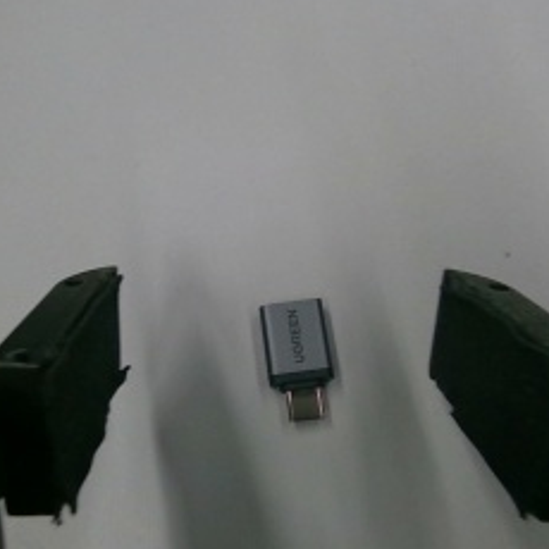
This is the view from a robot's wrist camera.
Input: The small grey USB adapter length?
Output: 2.7 centimetres
Input: Would you mind estimating how wide the small grey USB adapter is?
Output: 1.4 centimetres
Input: What's the camera's distance to the small grey USB adapter?
Output: 11.6 centimetres
